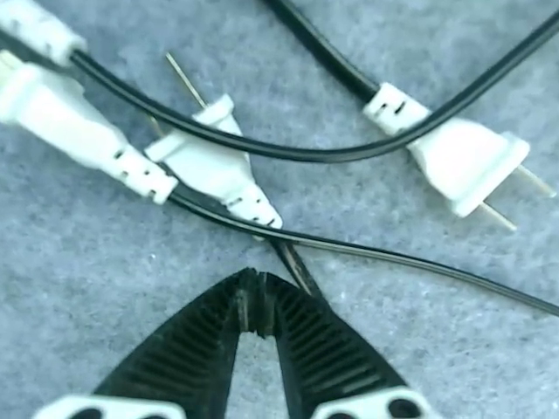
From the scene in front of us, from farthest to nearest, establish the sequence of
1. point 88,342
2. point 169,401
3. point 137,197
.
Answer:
point 88,342, point 137,197, point 169,401

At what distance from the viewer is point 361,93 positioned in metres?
0.10

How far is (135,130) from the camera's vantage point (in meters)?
0.11

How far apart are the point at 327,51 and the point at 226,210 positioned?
0.05 metres

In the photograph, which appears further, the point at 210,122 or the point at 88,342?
the point at 88,342

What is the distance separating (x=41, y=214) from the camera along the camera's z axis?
120 millimetres

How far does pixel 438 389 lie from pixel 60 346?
13.9 cm

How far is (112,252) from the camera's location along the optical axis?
0.12 m

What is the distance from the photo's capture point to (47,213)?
0.12m

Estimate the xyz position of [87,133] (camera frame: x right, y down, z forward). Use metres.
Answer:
(-0.046, -0.017, 0.090)

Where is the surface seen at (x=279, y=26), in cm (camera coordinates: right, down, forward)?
(-0.3, -4.5, 9.8)

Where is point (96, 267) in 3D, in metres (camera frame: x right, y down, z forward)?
(-0.062, 0.019, 0.127)

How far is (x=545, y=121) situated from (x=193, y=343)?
0.356 feet

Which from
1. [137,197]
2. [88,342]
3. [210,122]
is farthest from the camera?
[88,342]

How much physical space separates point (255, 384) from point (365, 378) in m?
0.08

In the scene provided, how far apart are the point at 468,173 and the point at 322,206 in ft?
0.13

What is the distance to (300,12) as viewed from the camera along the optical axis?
0.10 m

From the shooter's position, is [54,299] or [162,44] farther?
[54,299]

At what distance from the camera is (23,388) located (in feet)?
0.49

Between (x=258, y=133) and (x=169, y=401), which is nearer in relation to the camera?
(x=169, y=401)

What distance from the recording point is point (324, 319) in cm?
10.2

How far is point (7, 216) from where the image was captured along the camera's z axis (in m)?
0.12
